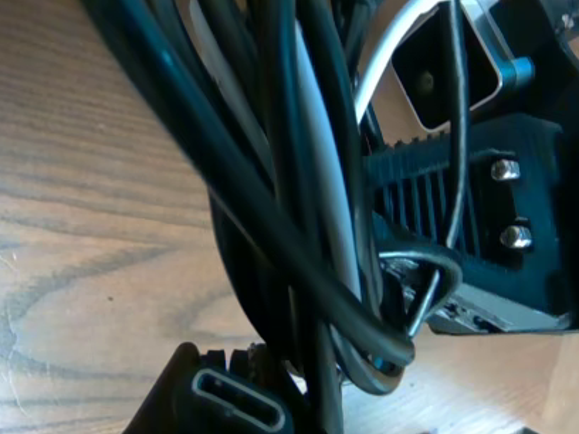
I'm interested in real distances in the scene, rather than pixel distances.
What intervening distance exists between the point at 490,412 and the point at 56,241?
2.058ft

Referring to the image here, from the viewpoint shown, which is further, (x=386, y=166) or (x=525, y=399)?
(x=525, y=399)

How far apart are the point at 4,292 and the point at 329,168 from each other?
0.549 feet

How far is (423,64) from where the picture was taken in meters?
0.194

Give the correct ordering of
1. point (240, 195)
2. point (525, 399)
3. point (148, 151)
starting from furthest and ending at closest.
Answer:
point (525, 399) → point (148, 151) → point (240, 195)

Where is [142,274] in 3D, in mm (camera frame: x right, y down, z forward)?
(-76, 30, 230)

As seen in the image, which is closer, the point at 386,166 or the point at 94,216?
the point at 386,166

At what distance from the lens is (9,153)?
173 millimetres

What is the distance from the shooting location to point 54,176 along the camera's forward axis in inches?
7.40

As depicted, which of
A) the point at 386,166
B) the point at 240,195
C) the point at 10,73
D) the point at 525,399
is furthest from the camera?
the point at 525,399

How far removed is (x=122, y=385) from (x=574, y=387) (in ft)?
2.520

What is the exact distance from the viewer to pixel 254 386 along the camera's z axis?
0.073m

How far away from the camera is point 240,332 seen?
0.289 m

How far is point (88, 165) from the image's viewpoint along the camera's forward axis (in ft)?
0.648

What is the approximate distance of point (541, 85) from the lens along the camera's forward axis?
17.5 centimetres

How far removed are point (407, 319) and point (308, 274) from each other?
0.215 feet

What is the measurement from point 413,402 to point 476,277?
0.394m

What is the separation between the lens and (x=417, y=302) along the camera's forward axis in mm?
135

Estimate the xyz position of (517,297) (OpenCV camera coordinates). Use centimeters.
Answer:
(6.0, 2.1, 13.2)

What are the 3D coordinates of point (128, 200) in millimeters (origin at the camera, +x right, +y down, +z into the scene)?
(-78, -8, 215)

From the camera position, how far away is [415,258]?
5.05 inches

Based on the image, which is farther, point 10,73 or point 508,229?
point 10,73

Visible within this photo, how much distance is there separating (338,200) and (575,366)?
839 millimetres
